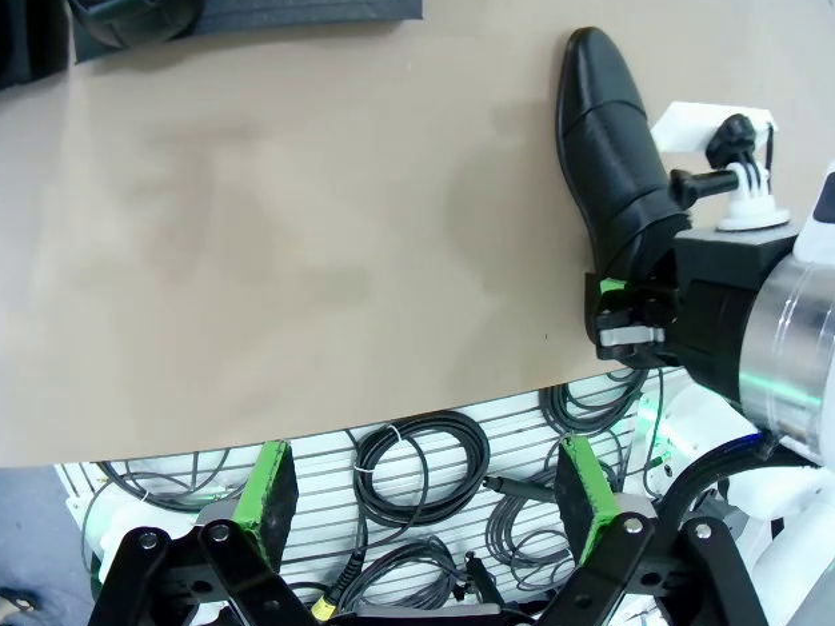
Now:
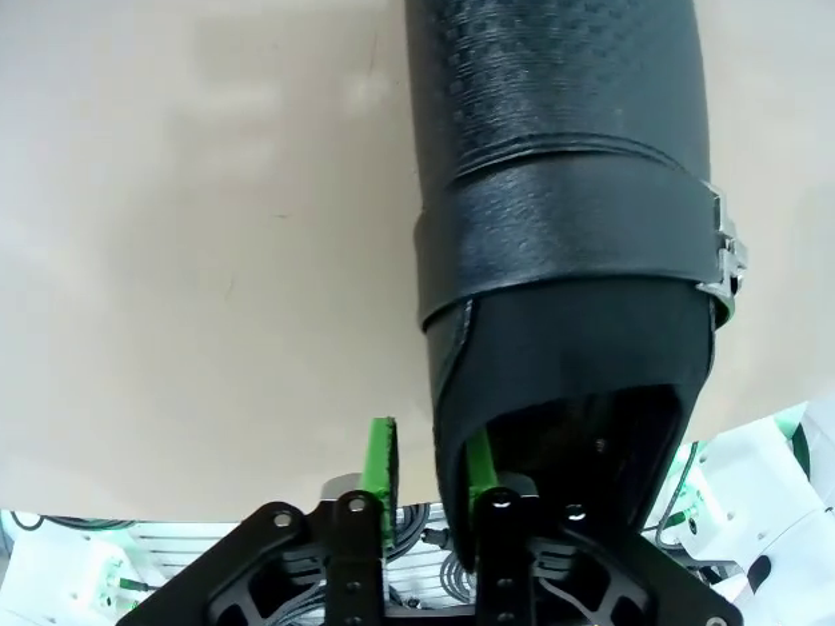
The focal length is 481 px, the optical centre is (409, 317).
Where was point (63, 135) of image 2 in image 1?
[404, 168]
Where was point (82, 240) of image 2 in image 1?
[402, 224]
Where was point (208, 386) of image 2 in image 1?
[449, 309]
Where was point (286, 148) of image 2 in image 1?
[508, 193]
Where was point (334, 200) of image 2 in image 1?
[523, 217]
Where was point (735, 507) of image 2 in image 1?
[697, 441]
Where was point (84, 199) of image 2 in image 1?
[410, 202]
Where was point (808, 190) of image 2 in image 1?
[707, 214]
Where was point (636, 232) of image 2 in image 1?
[650, 214]
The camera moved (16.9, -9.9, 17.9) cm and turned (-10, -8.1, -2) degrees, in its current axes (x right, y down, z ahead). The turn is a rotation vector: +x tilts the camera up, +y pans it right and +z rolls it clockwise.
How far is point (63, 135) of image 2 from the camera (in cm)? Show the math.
Same point in image 1: (404, 168)
Lens distortion: too large to triangulate
Depth ≈ 13.0 cm
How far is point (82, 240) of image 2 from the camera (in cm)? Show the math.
Same point in image 1: (402, 224)
Lens distortion: too large to triangulate
Depth ≈ 15.0 cm
